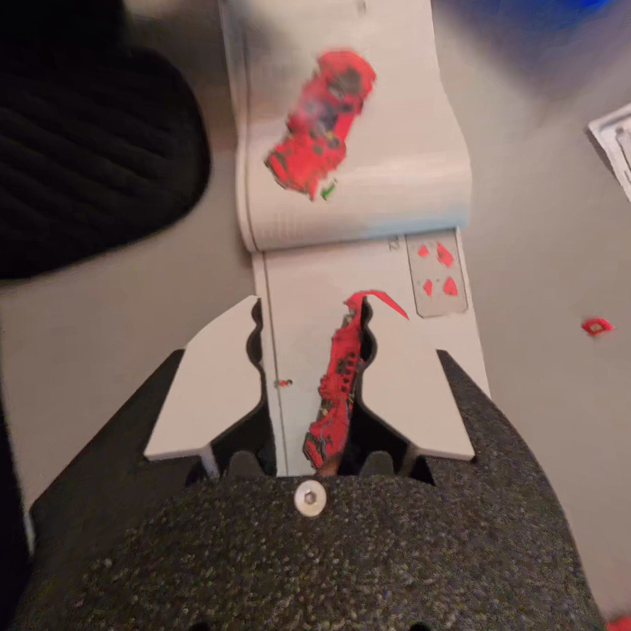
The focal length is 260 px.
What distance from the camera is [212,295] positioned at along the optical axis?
0.553 feet

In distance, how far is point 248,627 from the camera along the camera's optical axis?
0.037 m

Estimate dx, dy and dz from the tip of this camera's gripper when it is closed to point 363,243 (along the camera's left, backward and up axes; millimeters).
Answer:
(-31, -18, 36)

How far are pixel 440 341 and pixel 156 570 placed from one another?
0.151m

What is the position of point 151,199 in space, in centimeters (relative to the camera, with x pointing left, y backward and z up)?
(9.8, -15.8, 6.9)

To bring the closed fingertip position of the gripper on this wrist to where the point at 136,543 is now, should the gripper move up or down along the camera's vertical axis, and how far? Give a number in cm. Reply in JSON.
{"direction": "down", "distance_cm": 4.6}

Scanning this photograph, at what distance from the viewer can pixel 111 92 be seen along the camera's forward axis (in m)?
0.168

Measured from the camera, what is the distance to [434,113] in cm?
15.8

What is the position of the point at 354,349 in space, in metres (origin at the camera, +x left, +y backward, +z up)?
(-0.023, -0.157, -0.020)

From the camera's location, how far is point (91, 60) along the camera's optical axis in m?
0.173

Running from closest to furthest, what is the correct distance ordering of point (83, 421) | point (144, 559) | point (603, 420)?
point (144, 559) → point (603, 420) → point (83, 421)

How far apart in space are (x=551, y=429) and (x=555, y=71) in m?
0.214

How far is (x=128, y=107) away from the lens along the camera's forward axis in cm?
16.6

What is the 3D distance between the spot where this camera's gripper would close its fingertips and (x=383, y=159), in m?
0.089

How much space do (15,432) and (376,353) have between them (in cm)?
23.7

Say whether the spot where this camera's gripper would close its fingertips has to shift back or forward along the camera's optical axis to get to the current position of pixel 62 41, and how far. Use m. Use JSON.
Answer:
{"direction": "forward", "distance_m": 0.039}

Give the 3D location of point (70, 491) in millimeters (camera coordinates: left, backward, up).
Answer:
(150, -162, -108)

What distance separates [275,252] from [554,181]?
0.172 meters

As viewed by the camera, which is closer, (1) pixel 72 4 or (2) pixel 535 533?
(2) pixel 535 533

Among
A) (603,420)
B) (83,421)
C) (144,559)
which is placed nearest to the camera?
(144,559)

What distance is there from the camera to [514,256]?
15.5 centimetres

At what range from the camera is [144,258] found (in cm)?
17.5

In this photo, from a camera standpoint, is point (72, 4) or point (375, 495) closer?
point (375, 495)

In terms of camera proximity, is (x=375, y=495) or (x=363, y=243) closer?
(x=375, y=495)

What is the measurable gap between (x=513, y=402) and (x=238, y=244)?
0.187 m

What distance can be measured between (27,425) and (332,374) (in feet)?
0.652

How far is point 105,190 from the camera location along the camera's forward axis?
16.1 centimetres
